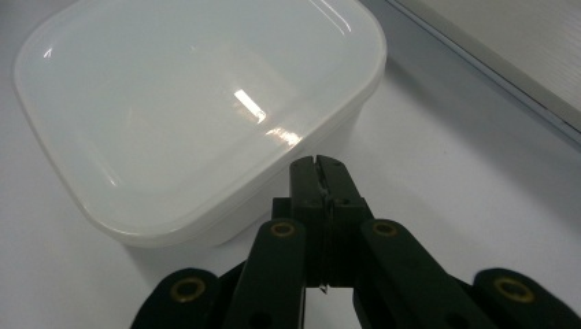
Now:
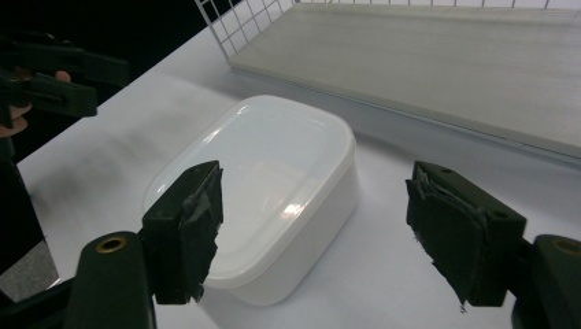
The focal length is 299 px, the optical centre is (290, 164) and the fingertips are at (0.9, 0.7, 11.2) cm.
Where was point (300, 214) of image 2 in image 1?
[288, 152]
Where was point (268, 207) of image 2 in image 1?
[238, 122]
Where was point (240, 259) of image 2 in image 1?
[173, 208]
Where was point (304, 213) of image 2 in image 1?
[293, 152]
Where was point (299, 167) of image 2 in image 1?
[292, 80]
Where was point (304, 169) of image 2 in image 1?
[300, 86]
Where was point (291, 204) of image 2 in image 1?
[274, 132]
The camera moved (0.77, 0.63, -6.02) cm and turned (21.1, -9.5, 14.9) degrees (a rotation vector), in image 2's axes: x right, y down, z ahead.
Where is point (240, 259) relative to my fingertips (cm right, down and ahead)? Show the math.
In image 1: (173, 208)
Lens distortion: small
With the camera's turn undone = (173, 208) rotated by (-21.1, 9.5, -14.9) degrees = (246, 353)
Disparity in y = 353 - 259 = 94 px
Pixels from centre = 353 - 164 = 189 px
Depth = (focal length * move down - pixels from centre * move ahead) / disparity = (299 * 0.63 - 189 * (-6.02)) / 94 = (188.37 - (-1137.78)) / 94 = 1326.15 / 94 = 14.1 cm
Right of the camera = (x - centre x) * depth / focal length = (240 - 290) * 14.1 / 299 = -2.4 cm
Down from the camera = (y - centre y) * depth / focal length = (259 - 164) * 14.1 / 299 = 4.5 cm
Offset = (right, down, depth) - fingertips = (-2.4, 4.5, 14.1) - (0.9, 0.7, 11.2) = (-3.3, 3.8, 2.9) cm
Between the fingers? no
